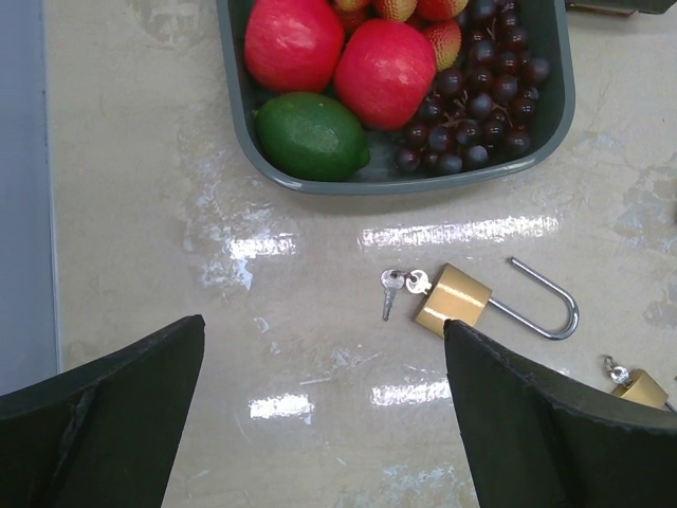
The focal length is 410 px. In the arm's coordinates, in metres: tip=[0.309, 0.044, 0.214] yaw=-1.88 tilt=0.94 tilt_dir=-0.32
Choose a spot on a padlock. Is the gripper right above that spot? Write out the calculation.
Padlock: at (459, 296)
Spot straight below the gripper: (328, 308)
Error right in the picture ≈ 0.107 m
Error up in the picture ≈ 0.010 m
Picture right, in the arm's axes = (cos(yaw), sin(yaw)) = (cos(-1.88), sin(-1.88)) = (-0.304, -0.953)
Picture up, in the arm's axes = (-sin(yaw), cos(yaw)) = (0.953, -0.304)
Move = error right × picture right + error up × picture up = 0.107 × (-0.304, -0.953) + 0.010 × (0.953, -0.304) = (-0.023, -0.105) m
Goal = tip + move = (0.309, 0.044) + (-0.023, -0.105) = (0.286, -0.061) m
Length of the move = √((-0.023)² + (-0.105)²) = 0.107 m
Lined up (within 0.02 m)? 0.107 ≥ 0.02, so no
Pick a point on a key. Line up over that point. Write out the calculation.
Key: at (391, 277)
Spot straight below the gripper: (328, 308)
Error right in the picture ≈ 0.054 m
Error up in the picture ≈ 0.026 m
Picture right, in the arm's axes = (cos(yaw), sin(yaw)) = (cos(-1.88), sin(-1.88)) = (-0.304, -0.953)
Picture up, in the arm's axes = (-sin(yaw), cos(yaw)) = (0.953, -0.304)
Move = error right × picture right + error up × picture up = 0.054 × (-0.304, -0.953) + 0.026 × (0.953, -0.304) = (0.008, -0.059) m
Goal = tip + move = (0.309, 0.044) + (0.008, -0.059) = (0.317, -0.015) m
Length of the move = √(0.008² + (-0.059)²) = 0.060 m
Already lined up (within 0.02 m)? 0.060 ≥ 0.02, so no
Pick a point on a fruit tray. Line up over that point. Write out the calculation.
Fruit tray: at (557, 94)
Spot straight below the gripper: (328, 308)
Error right in the picture ≈ 0.173 m
Error up in the picture ≈ 0.162 m
Picture right, in the arm's axes = (cos(yaw), sin(yaw)) = (cos(-1.88), sin(-1.88)) = (-0.304, -0.953)
Picture up, in the arm's axes = (-sin(yaw), cos(yaw)) = (0.953, -0.304)
Move = error right × picture right + error up × picture up = 0.173 × (-0.304, -0.953) + 0.162 × (0.953, -0.304) = (0.102, -0.214) m
Goal = tip + move = (0.309, 0.044) + (0.102, -0.214) = (0.411, -0.170) m
Length of the move = √(0.102² + (-0.214)²) = 0.237 m
Already lined up (within 0.02 m)? 0.237 ≥ 0.02, so no
